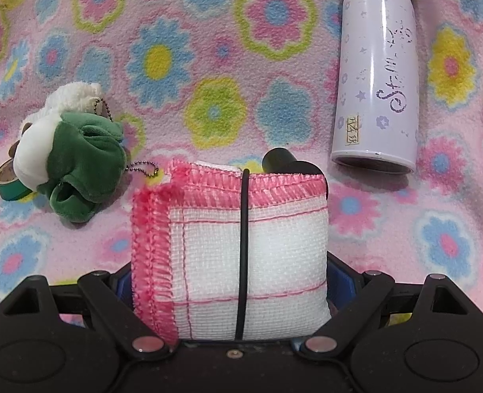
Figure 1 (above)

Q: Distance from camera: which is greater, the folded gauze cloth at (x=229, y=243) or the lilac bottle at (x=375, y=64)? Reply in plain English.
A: For the folded gauze cloth at (x=229, y=243) versus the lilac bottle at (x=375, y=64), the deeper object is the lilac bottle.
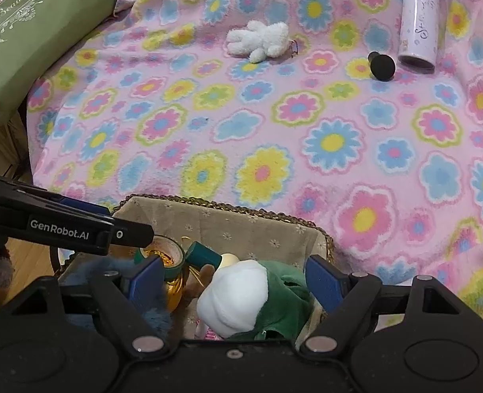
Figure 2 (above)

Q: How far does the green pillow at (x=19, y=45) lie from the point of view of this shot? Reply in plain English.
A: The estimated depth of the green pillow at (x=19, y=45) from the camera is 0.394 m.
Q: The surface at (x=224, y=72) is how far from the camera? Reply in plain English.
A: The camera depth at the surface at (x=224, y=72) is 0.456 m.
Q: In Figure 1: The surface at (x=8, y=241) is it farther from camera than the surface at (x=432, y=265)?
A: Yes.
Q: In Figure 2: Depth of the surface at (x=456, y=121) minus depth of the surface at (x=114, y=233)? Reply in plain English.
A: Depth-wise, the surface at (x=456, y=121) exceeds the surface at (x=114, y=233) by 0.116 m.
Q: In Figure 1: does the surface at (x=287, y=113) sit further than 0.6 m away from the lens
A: No.
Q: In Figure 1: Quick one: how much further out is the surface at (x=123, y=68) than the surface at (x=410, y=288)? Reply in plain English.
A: The camera's distance to the surface at (x=123, y=68) is greater than its distance to the surface at (x=410, y=288) by 0.145 m.
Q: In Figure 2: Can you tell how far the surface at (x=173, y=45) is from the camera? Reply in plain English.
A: In camera coordinates, the surface at (x=173, y=45) has a depth of 0.518 m.
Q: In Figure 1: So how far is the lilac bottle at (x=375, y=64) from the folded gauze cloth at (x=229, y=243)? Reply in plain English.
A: A straight line from the lilac bottle at (x=375, y=64) to the folded gauze cloth at (x=229, y=243) would be 0.158 m long.
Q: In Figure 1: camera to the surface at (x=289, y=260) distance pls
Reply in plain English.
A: The camera depth at the surface at (x=289, y=260) is 0.098 m.
